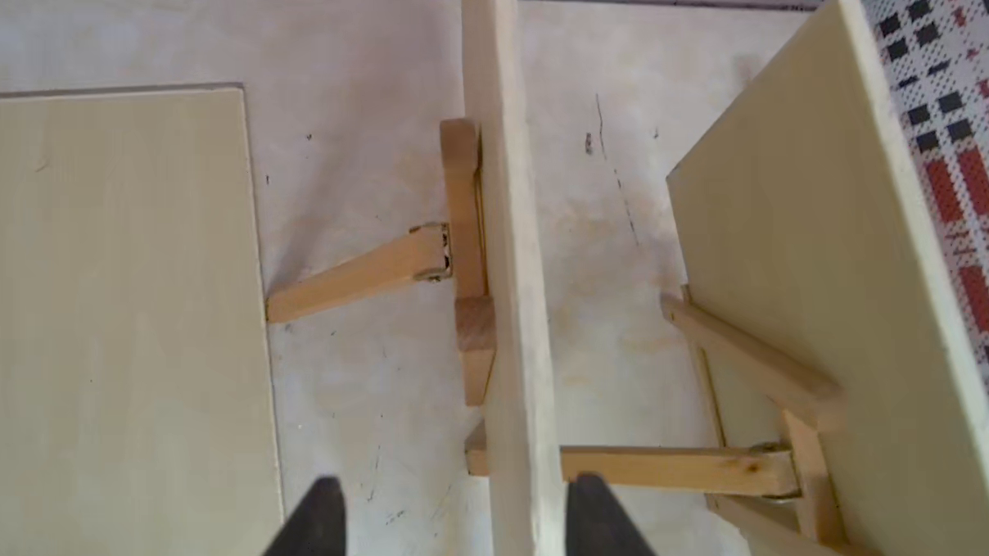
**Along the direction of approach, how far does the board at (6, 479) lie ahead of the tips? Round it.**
17 centimetres.

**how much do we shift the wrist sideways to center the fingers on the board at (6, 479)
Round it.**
Left 28 centimetres.

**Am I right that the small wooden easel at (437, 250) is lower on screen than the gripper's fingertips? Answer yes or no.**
No.

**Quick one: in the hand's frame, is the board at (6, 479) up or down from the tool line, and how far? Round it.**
Shift 22 centimetres down.

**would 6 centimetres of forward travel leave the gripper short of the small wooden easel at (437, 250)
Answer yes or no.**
Yes.

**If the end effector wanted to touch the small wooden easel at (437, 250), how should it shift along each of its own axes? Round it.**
Left 1 centimetre, down 4 centimetres, forward 14 centimetres.

